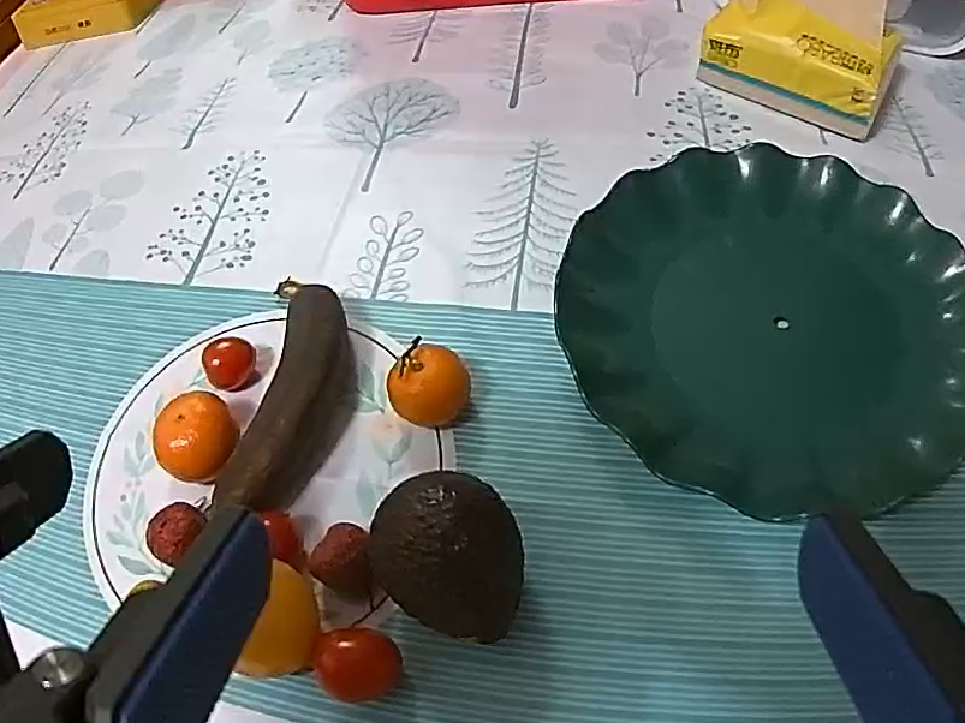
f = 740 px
Prompt: If the avocado and the yellow tissue pack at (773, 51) swapped places, would the avocado look smaller to the camera afterward?
Response: yes

Prompt: If only a small patch of counter is free, is the dark green scalloped plate at (767, 316) the worse one to put there rather than the avocado?
Response: yes

Prompt: If a tape measure were stretched from the avocado to the yellow tissue pack, which way would it unroll in the image, left or right?
Response: right

Prompt: To get the yellow tissue pack out of the picture by the longest sideways route, do I slide it right or left?
Response: left

Prompt: To set a cup down as far from the dark green scalloped plate at (767, 316) as possible, which side of the image should it go on, left or right?
Response: left

Prompt: Would it be accurate to say the yellow tissue pack is farther from the camera than the avocado?
Response: yes

